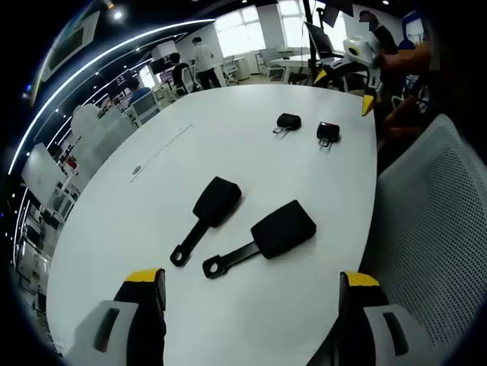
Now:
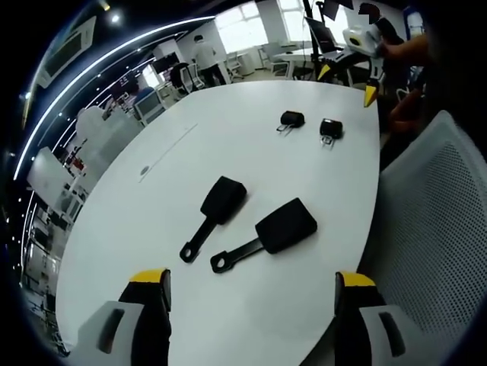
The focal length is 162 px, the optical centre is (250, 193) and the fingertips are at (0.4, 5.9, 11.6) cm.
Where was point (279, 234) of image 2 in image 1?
[276, 237]
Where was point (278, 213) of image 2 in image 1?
[275, 215]
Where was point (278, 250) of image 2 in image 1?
[274, 254]
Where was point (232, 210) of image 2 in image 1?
[226, 212]
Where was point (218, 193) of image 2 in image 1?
[212, 194]
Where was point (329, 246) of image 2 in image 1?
[327, 250]
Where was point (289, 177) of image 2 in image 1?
[285, 179]
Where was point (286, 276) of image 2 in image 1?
[282, 282]
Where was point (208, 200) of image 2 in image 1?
[201, 201]
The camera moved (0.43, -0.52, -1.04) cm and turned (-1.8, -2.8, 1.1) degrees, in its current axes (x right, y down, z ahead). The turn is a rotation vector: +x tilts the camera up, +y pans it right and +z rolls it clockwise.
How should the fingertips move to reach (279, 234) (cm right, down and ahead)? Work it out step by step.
Same point in image 1: (276, 237)
Lens distortion: small
With the camera's turn undone = (276, 237) rotated by (1.8, 2.8, -1.1) degrees = (285, 231)
Parallax in x = 285 - 279 = 6 px, too small to triangulate
Depth ≈ 20.0 cm
Right of the camera ≈ 3.7 cm
Down from the camera ≈ 5.2 cm
Offset = (right, down, depth) - fingertips = (3.7, 5.2, 20.0) - (0.4, 5.9, 11.6) = (3.3, -0.7, 8.4) cm
Is that point where the fingertips would close? no
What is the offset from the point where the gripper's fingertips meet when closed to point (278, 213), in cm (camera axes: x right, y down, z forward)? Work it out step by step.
Same point in image 1: (275, 215)
Lens distortion: small
With the camera's turn undone = (275, 215) rotated by (1.8, 2.8, -1.1) degrees = (283, 209)
Parallax in x = 283 - 278 = 5 px, too small to triangulate
Depth ≈ 21.3 cm
Right of the camera = (x - centre x) · depth / focal length = (278 - 250) · 21.3 / 162 = 3.7 cm
Down from the camera = (y - centre y) · depth / focal length = (213 - 193) · 21.3 / 162 = 2.6 cm
Offset = (right, down, depth) - fingertips = (3.7, 2.6, 21.3) - (0.4, 5.9, 11.6) = (3.3, -3.3, 9.7) cm
Is that point where the fingertips would close? no
